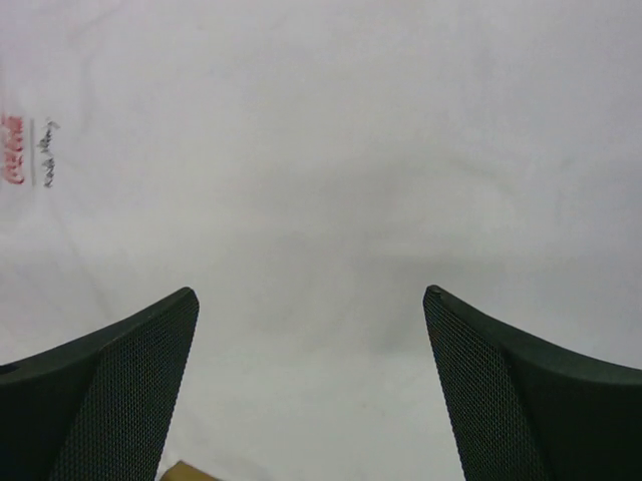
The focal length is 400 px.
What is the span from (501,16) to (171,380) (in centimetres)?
25.2

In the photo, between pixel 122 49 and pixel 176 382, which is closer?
pixel 176 382

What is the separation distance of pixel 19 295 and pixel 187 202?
0.23 metres

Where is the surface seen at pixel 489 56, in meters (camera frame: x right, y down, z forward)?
(0.097, -0.110, 0.230)

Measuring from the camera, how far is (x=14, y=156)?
0.37m

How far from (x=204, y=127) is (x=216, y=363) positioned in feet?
0.62

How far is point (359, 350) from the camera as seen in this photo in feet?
0.92

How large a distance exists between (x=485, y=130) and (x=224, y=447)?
318mm

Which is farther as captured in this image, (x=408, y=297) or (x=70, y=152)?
(x=70, y=152)

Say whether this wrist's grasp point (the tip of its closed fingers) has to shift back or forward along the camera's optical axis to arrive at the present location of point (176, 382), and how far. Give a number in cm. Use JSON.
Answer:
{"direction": "back", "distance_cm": 2.2}

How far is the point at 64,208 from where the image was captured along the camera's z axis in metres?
0.36

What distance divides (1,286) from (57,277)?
3.30 inches

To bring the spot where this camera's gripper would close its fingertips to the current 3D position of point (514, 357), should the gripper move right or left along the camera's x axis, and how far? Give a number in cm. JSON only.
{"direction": "right", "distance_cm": 4.5}

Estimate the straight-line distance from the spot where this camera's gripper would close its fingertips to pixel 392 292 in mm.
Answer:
131

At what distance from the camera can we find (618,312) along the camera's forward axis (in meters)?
0.23

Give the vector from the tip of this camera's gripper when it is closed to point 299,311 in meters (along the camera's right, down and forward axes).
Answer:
(-0.012, 0.031, 0.143)

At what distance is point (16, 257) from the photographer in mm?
388

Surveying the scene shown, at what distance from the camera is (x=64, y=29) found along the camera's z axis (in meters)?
0.33

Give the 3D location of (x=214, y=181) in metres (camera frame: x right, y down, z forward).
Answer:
(-0.084, -0.047, 0.302)

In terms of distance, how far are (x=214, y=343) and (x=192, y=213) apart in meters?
0.11

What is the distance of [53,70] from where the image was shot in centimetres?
34.0

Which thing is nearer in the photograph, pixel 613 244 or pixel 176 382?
pixel 176 382

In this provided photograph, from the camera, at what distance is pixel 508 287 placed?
0.797ft

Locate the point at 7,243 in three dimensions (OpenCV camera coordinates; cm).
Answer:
(-31.7, 0.0, 39.0)

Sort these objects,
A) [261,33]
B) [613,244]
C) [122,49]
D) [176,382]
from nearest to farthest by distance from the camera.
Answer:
[176,382] → [613,244] → [261,33] → [122,49]

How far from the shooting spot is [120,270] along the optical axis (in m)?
0.34

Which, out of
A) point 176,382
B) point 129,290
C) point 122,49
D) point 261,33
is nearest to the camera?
point 176,382
